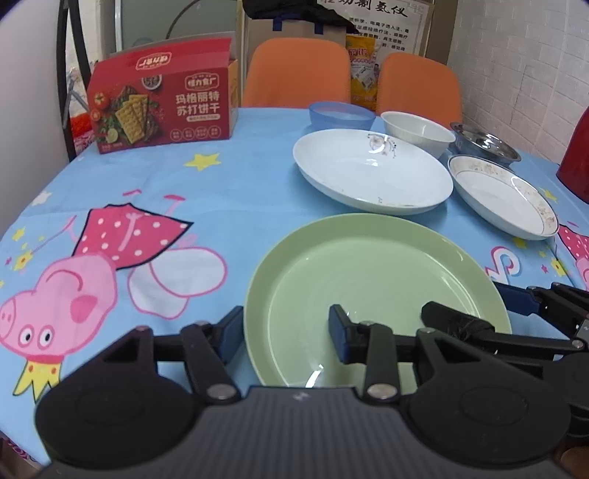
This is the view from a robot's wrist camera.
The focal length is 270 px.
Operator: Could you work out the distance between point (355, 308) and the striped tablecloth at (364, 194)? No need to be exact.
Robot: striped tablecloth not visible
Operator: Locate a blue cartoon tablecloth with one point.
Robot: (147, 206)
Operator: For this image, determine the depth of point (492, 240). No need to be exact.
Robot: approximately 25 centimeters
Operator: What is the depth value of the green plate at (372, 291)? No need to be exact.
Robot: approximately 18 centimeters
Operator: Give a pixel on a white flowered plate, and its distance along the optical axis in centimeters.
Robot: (372, 173), 31 centimeters
